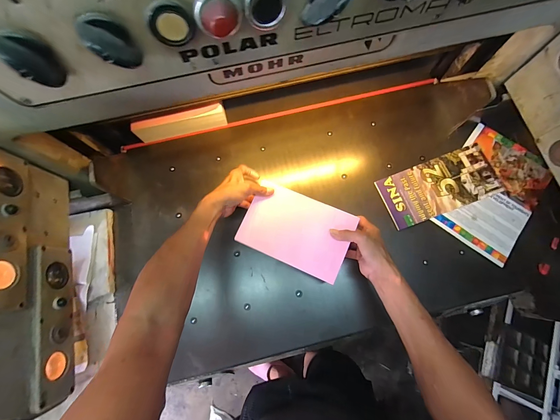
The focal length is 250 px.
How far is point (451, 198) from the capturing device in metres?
0.590

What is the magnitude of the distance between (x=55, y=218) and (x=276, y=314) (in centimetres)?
46.0

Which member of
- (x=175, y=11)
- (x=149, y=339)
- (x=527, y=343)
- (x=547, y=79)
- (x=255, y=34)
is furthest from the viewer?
(x=527, y=343)

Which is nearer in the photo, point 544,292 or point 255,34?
point 255,34

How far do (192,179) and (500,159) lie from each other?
0.756 m

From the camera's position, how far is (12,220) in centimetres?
36.5

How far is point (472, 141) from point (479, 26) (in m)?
0.326

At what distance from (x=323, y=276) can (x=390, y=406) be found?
114.9 centimetres

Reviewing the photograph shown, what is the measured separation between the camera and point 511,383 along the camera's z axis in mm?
1190

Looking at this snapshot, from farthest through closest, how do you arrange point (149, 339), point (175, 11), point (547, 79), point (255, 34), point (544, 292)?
point (544, 292)
point (547, 79)
point (149, 339)
point (255, 34)
point (175, 11)

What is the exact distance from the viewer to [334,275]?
0.480m

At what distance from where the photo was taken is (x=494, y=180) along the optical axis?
60.1cm

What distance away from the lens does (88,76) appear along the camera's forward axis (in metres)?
0.227

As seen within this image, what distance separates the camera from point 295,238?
1.679ft

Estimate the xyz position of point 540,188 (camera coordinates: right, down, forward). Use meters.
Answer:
(0.612, -0.052, 0.592)

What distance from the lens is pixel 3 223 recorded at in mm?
351

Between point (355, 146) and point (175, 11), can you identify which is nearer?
point (175, 11)

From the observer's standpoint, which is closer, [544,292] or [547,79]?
[547,79]

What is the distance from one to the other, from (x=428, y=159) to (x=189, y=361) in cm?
70.8

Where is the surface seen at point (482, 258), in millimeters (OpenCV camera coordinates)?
(451, 108, 559)

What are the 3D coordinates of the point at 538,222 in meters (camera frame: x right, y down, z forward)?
(0.581, 0.029, 0.567)

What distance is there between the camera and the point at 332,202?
59.7 centimetres

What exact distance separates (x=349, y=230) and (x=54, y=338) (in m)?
0.515
